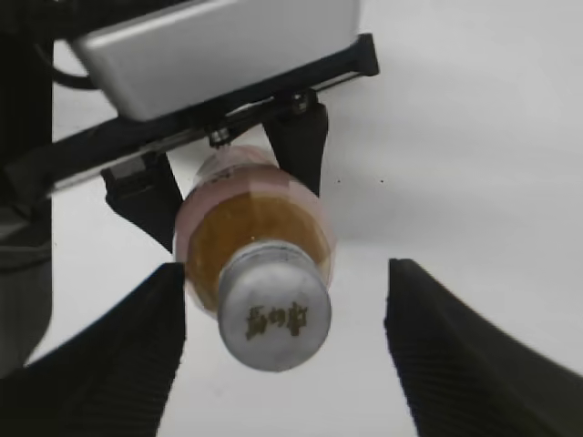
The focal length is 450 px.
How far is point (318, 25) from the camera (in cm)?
10.4
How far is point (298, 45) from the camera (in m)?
0.105
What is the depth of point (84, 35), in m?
0.089
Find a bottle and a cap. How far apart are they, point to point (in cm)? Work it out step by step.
Bottle: pixel (268, 218), depth ≈ 13.7 cm
Cap: pixel (274, 307), depth ≈ 10.0 cm
Offset across the image ≈ 1.9 cm
Depth offset = 13.7 - 10.0 = 3.7 cm
Straight-line distance = sqrt(offset across the image^2 + depth offset^2) = sqrt(1.9^2 + 3.7^2) = 4.2 cm
